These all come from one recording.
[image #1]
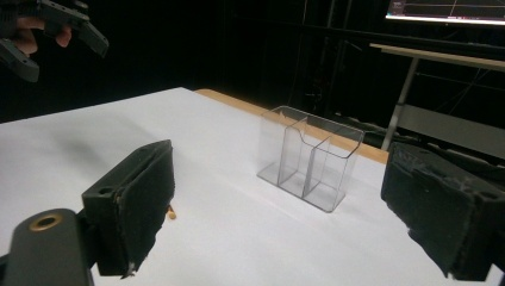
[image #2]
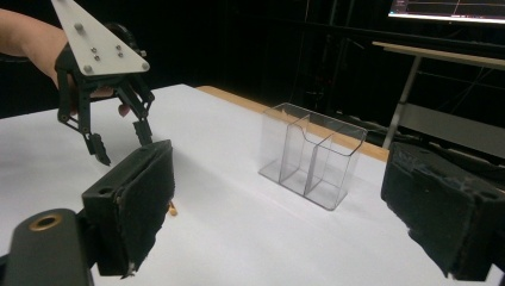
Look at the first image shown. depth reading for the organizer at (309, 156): 33 cm.
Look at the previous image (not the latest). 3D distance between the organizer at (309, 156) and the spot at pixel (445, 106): 184 cm.
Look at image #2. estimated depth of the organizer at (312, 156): 33 cm.
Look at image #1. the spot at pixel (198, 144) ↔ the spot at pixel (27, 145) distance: 28 cm.
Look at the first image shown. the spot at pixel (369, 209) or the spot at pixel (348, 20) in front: The spot at pixel (369, 209).
